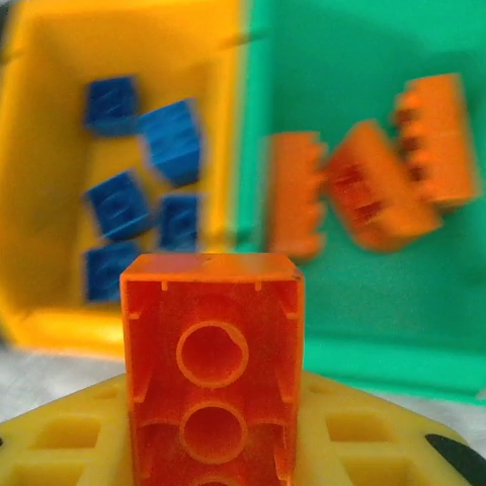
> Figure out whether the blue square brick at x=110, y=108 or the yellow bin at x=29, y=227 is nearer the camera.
The yellow bin is closer to the camera.
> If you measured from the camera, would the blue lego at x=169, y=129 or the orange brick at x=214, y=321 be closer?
The closer one is the orange brick.
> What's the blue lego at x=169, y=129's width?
I'd estimate 2.8cm.
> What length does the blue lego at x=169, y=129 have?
Roughly 4.5cm at its longest.
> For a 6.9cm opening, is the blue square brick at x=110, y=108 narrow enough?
Yes
